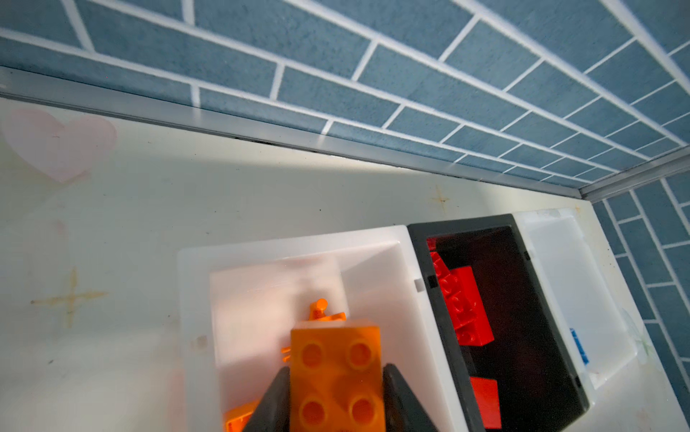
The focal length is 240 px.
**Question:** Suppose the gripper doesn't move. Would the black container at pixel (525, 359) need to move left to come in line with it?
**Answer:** yes

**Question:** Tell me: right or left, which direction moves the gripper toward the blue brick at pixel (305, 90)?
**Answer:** left

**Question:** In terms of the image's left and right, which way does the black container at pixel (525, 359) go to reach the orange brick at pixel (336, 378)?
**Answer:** left

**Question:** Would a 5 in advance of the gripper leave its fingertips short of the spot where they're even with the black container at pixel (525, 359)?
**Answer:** no

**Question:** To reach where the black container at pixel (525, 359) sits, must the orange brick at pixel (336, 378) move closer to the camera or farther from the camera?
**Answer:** farther

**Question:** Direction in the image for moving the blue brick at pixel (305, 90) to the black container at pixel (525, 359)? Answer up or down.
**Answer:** down

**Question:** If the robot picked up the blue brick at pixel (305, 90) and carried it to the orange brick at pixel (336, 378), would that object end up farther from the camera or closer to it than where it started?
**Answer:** closer

